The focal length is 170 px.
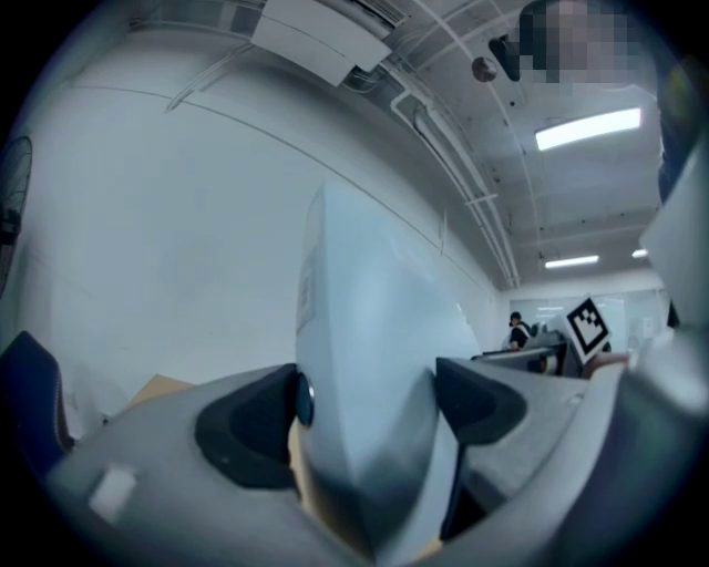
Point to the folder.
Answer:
[365, 354]

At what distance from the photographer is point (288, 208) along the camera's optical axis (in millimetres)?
883

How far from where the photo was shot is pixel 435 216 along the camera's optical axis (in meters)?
2.006

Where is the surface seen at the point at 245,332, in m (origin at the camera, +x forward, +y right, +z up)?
(0.680, -0.554, -0.247)

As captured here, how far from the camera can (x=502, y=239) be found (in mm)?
2340

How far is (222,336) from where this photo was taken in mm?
612

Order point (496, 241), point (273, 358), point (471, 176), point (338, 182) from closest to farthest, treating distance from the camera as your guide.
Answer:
point (273, 358)
point (338, 182)
point (471, 176)
point (496, 241)

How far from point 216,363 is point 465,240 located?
3.408 metres

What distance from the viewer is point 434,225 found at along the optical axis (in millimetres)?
1940

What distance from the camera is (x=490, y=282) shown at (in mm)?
3498

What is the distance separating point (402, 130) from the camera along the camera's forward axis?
6.075 ft

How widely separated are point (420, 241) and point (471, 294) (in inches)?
61.58

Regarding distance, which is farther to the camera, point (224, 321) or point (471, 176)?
point (471, 176)

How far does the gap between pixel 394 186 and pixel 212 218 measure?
1.554 meters

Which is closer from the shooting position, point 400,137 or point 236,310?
point 236,310

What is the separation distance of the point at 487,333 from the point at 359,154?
12.950 ft

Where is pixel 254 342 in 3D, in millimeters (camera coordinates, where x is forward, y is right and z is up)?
(697, -521, -299)

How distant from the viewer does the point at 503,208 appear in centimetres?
278.0
